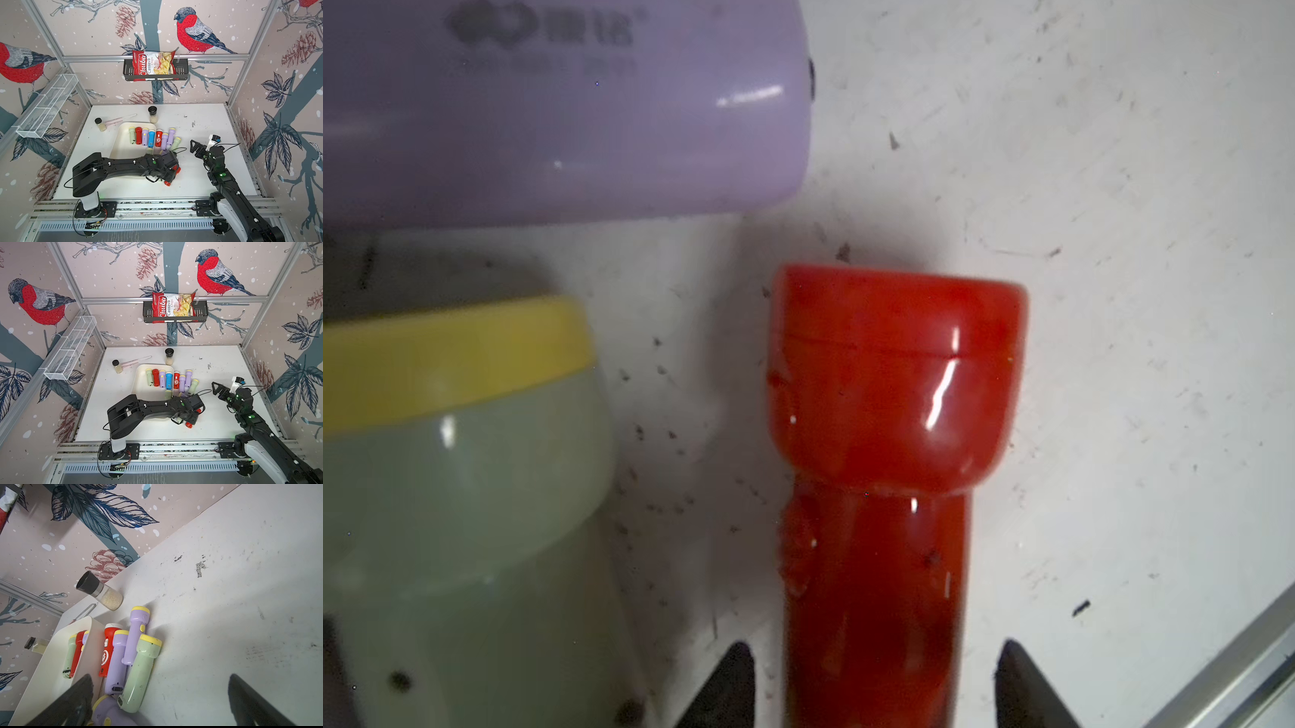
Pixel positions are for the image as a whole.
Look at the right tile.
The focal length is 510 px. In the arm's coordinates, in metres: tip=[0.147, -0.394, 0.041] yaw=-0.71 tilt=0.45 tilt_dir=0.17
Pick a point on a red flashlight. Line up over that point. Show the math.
Red flashlight: pixel (895, 401)
Where the gripper would land: (872, 662)
Offset right in the image ≈ -0.002 m
Offset up in the image ≈ 0.050 m
Image right, in the arm's axes = (cos(yaw), sin(yaw)) = (cos(-0.71), sin(-0.71)) = (0.758, -0.652)
Image up, in the arm's axes = (-sin(yaw), cos(yaw)) = (0.652, 0.758)
Move = offset right · image right + offset up · image up = -0.002 · (0.758, -0.652) + 0.050 · (0.652, 0.758) = (0.031, 0.039) m
Target = tip + move = (0.147, -0.394) + (0.031, 0.039) = (0.178, -0.355) m
Distance to move = √(0.031² + 0.039²) = 0.050 m
Already lined up (within 0.02 m)? 0.050 ≥ 0.02, so no
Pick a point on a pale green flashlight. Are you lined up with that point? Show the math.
Pale green flashlight: pixel (407, 496)
Where the gripper would land: (872, 662)
Offset right in the image ≈ -0.061 m
Offset up in the image ≈ 0.042 m
Image right, in the arm's axes = (cos(yaw), sin(yaw)) = (cos(-0.71), sin(-0.71)) = (0.758, -0.652)
Image up, in the arm's axes = (-sin(yaw), cos(yaw)) = (0.652, 0.758)
Move = offset right · image right + offset up · image up = -0.061 · (0.758, -0.652) + 0.042 · (0.652, 0.758) = (-0.019, 0.072) m
Target = tip + move = (0.147, -0.394) + (-0.019, 0.072) = (0.128, -0.322) m
Distance to move = √((-0.019)² + 0.072²) = 0.074 m
Lined up (within 0.02 m)? 0.074 ≥ 0.02, so no
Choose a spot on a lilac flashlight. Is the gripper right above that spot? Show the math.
Lilac flashlight: pixel (480, 81)
Where the gripper would land: (872, 662)
Offset right in the image ≈ -0.052 m
Offset up in the image ≈ 0.088 m
Image right, in the arm's axes = (cos(yaw), sin(yaw)) = (cos(-0.71), sin(-0.71)) = (0.758, -0.652)
Image up, in the arm's axes = (-sin(yaw), cos(yaw)) = (0.652, 0.758)
Move = offset right · image right + offset up · image up = -0.052 · (0.758, -0.652) + 0.088 · (0.652, 0.758) = (0.018, 0.101) m
Target = tip + move = (0.147, -0.394) + (0.018, 0.101) = (0.165, -0.293) m
Distance to move = √(0.018² + 0.101²) = 0.103 m
Lined up (within 0.02 m)? 0.103 ≥ 0.02, so no
